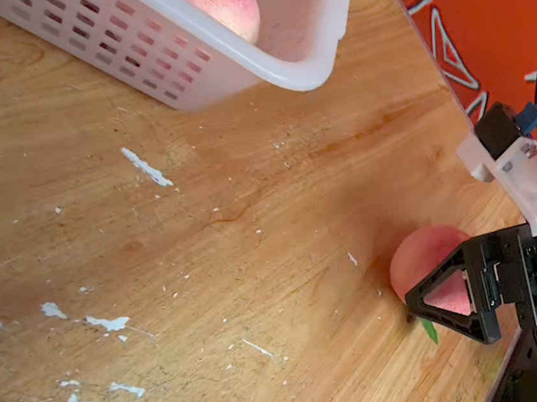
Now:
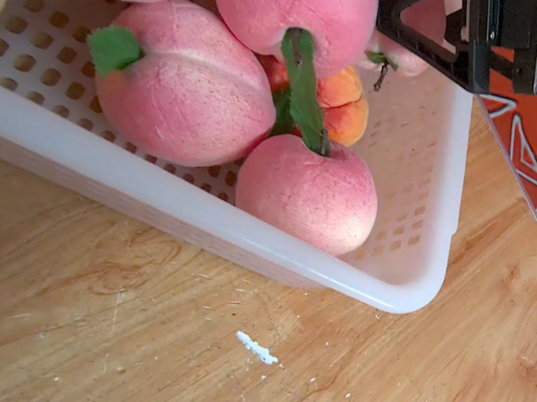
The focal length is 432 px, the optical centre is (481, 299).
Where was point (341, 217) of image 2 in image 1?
[209, 4]
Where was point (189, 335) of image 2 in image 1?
[63, 141]
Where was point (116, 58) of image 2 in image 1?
out of view
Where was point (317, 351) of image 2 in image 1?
[219, 184]
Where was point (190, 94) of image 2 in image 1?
out of view
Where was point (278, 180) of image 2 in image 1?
out of view
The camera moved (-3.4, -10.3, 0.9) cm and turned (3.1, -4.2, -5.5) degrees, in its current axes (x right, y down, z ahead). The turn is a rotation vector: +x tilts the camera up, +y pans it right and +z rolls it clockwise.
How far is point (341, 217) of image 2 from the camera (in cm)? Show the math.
In image 1: (209, 4)
Lens distortion: small, but non-square pixels can throw off triangulation
Estimated depth: about 23.2 cm
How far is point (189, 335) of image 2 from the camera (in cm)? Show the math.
In image 1: (63, 141)
Lens distortion: small, but non-square pixels can throw off triangulation
Estimated depth: about 23.5 cm
